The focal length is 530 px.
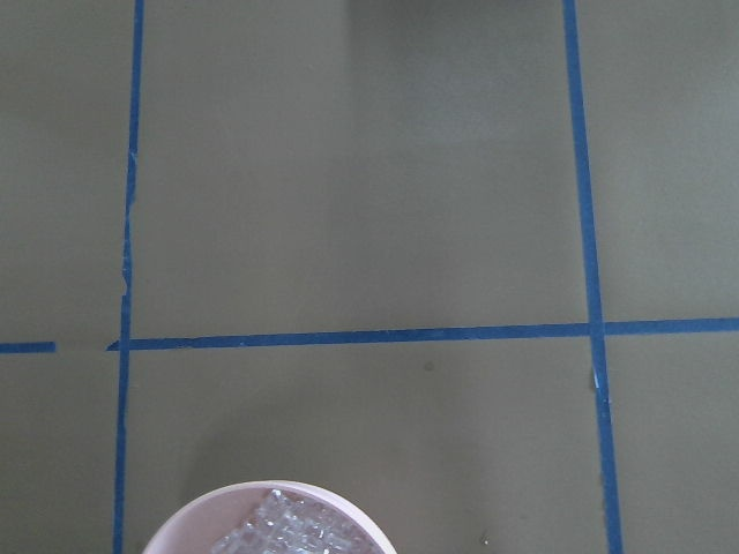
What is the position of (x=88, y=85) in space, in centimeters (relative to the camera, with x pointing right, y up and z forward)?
(-28.2, 18.9, 53.1)

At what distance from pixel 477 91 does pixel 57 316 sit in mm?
436

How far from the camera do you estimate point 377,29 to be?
480 mm

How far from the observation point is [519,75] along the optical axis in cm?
45.0

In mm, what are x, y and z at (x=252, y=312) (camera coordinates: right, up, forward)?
(-104, -32, 467)

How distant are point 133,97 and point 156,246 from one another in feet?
0.501

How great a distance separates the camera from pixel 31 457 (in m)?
0.489

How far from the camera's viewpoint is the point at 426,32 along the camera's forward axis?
1.543ft

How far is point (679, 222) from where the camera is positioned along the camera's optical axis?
411mm

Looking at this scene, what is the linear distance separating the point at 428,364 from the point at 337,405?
0.083m

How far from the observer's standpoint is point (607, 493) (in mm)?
396

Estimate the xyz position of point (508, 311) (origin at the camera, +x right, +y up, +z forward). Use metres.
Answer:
(0.110, -0.029, 0.426)

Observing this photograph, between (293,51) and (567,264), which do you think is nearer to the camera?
(567,264)

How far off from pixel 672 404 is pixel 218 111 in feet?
1.493

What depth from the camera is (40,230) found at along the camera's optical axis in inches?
20.45

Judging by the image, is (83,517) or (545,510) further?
(83,517)

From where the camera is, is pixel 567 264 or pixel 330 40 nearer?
pixel 567 264

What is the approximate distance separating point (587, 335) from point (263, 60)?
0.373 m

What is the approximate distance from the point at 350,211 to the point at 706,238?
280 mm

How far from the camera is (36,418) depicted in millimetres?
493

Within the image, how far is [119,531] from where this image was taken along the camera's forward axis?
0.463 metres
